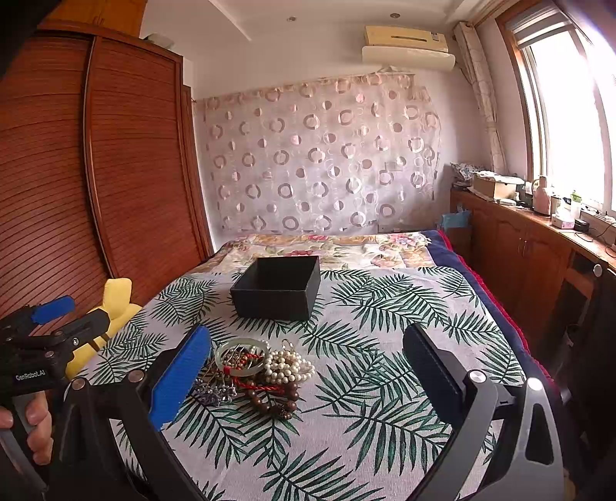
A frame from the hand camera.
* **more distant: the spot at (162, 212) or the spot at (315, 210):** The spot at (315, 210)
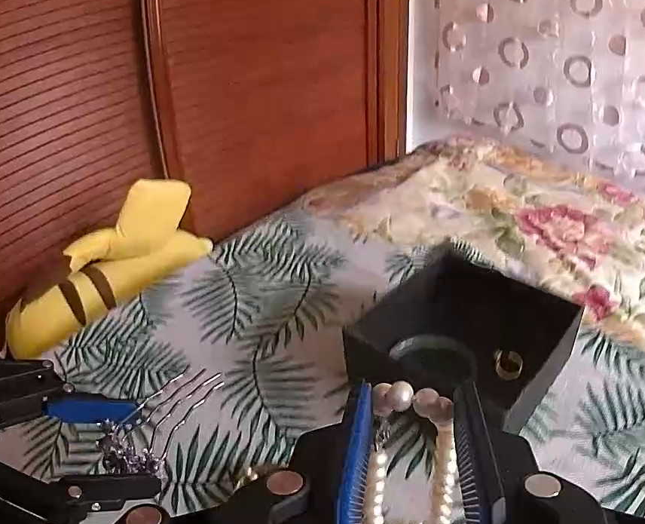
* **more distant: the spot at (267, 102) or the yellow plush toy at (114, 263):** The spot at (267, 102)
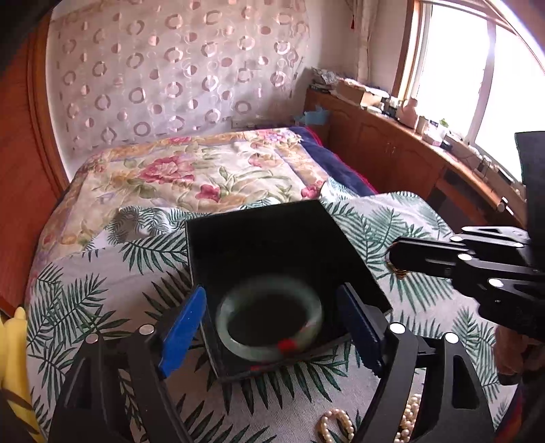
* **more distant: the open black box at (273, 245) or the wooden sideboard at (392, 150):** The wooden sideboard
